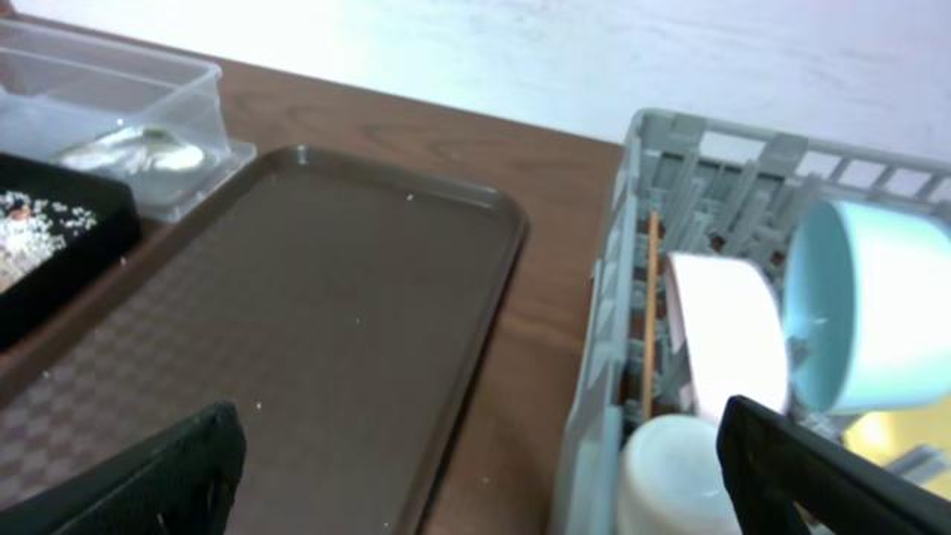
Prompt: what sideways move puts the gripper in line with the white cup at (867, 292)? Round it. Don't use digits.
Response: Right seven inches.

